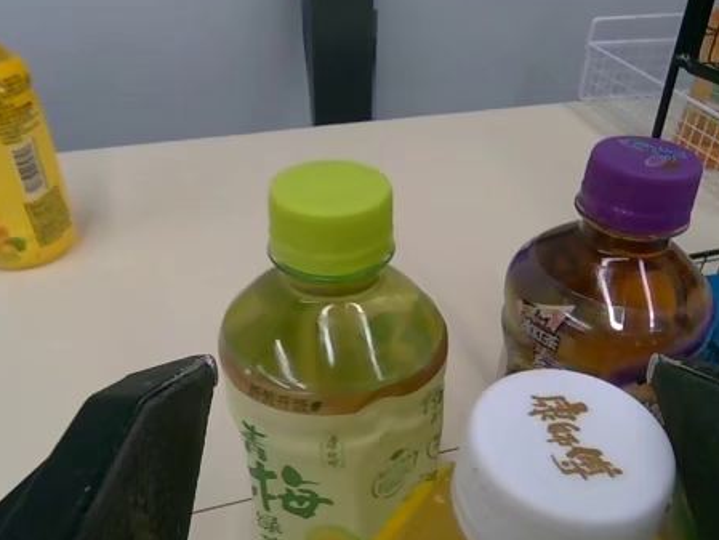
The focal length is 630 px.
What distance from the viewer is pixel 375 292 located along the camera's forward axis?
0.161 metres

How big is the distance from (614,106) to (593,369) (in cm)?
49.6

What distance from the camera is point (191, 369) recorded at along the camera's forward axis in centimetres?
9.1

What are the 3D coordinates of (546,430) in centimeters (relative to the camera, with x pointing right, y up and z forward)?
(2.6, -2.2, 8.5)

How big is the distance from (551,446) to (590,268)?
4.15 inches

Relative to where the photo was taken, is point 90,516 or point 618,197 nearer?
point 90,516

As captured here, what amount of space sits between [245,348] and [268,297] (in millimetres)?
15

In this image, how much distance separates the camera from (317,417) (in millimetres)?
155

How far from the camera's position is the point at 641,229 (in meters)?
0.165

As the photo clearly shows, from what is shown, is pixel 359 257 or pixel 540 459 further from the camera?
pixel 359 257

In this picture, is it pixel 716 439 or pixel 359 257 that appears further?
pixel 359 257

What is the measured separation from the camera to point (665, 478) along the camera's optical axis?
0.077 meters

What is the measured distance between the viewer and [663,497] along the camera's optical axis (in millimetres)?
75

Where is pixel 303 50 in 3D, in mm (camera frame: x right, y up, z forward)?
(-57, 222, 658)

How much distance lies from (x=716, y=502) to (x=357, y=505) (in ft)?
0.370

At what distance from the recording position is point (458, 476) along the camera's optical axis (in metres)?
0.088

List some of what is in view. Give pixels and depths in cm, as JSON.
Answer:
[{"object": "white cap", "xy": [561, 475], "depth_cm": 7.8}]

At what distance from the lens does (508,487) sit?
0.256ft
